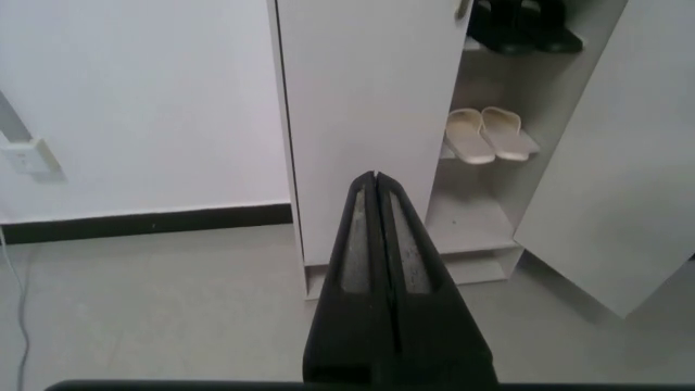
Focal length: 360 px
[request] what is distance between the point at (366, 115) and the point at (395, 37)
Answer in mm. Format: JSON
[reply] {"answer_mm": 116}
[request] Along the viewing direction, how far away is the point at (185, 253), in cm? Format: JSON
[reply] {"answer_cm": 94.8}
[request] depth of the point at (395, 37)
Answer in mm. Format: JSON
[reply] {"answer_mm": 462}
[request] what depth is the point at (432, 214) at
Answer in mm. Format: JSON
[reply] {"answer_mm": 868}
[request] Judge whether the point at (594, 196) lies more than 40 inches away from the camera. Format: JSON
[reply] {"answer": false}
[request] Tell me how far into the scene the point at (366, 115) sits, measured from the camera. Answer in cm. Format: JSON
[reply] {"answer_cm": 53.2}
